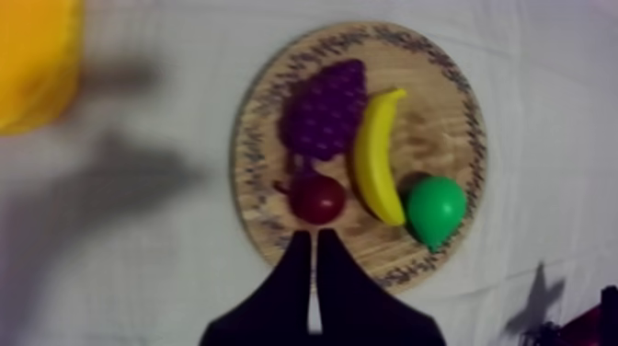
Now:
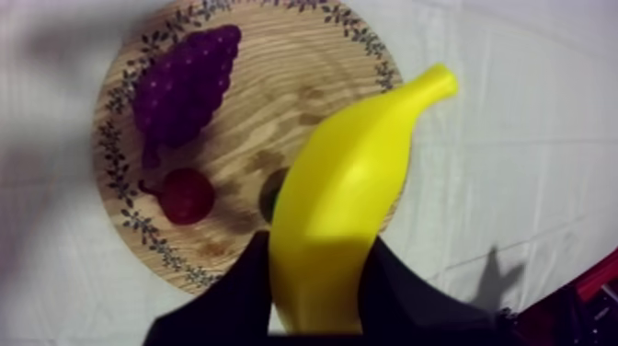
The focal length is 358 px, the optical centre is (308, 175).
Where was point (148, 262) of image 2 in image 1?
[270, 257]
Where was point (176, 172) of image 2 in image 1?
[317, 173]
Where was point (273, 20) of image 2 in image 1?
[393, 57]
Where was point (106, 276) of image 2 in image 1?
[225, 270]
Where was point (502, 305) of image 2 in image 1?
[547, 317]
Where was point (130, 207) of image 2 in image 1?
[262, 204]
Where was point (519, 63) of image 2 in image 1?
[562, 104]
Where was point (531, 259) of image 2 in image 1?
[570, 276]
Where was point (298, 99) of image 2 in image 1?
[407, 123]
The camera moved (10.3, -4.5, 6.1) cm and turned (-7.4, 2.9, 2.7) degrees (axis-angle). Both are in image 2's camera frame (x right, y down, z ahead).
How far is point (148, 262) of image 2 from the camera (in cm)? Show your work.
Same point in image 1: (270, 257)
Lens distortion: too large to triangulate
Depth ≈ 31.4 cm
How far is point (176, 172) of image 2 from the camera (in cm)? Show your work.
Same point in image 1: (317, 173)
Lens distortion: too large to triangulate
Depth ≈ 29.1 cm
